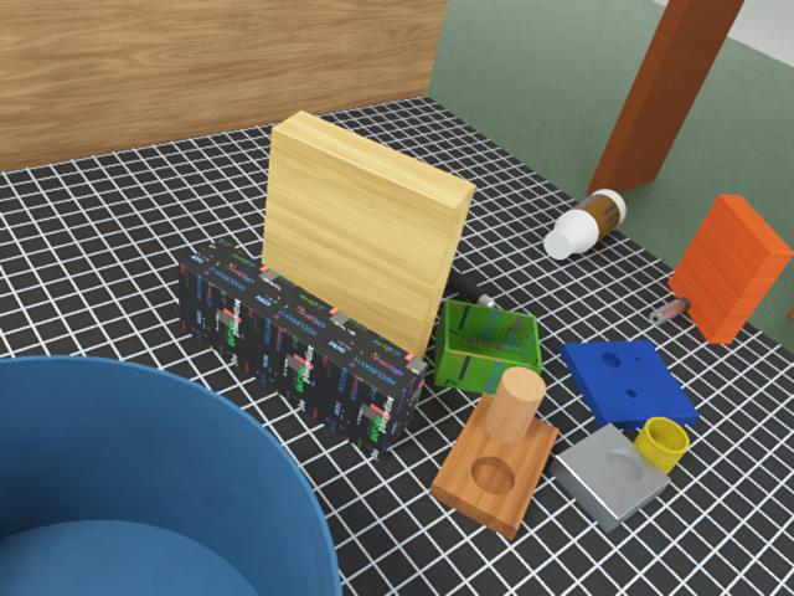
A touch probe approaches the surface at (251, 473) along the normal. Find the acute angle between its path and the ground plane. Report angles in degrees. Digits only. 0
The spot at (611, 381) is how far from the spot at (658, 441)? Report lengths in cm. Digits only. 6
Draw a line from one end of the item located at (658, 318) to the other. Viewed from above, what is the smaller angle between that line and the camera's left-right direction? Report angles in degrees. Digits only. 37
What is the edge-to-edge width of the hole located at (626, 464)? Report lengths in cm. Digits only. 3
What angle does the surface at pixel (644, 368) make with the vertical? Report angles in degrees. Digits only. 90
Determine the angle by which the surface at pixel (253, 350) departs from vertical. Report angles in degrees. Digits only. 0
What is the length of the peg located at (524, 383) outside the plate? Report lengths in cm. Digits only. 5
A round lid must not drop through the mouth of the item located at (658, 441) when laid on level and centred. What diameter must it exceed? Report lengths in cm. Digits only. 3
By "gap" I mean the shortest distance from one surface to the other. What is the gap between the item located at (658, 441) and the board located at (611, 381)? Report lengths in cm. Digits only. 1
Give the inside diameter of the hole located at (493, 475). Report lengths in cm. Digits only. 3
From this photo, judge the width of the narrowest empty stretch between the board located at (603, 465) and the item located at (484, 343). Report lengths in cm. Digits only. 6
